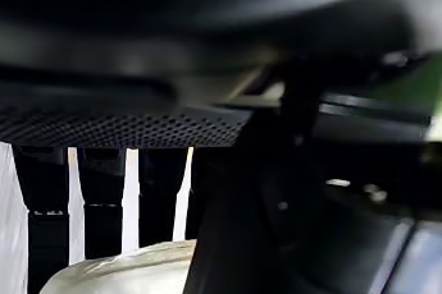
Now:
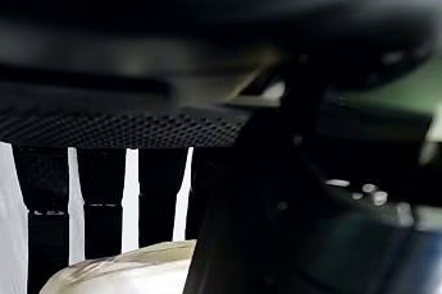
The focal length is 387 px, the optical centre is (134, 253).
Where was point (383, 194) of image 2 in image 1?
on the gripper
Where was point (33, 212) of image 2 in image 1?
on the gripper
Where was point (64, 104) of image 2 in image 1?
on the gripper
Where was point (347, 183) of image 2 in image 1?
on the gripper
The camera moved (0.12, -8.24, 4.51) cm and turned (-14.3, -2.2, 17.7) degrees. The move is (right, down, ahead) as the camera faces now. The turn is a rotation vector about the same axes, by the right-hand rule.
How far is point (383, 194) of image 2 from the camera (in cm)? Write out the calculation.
In image 1: it moves with the camera, so can't triangulate
Estimated depth ≈ 5.7 cm
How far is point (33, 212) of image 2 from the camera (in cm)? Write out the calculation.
In image 1: it moves with the camera, so can't triangulate
Estimated depth ≈ 13.4 cm
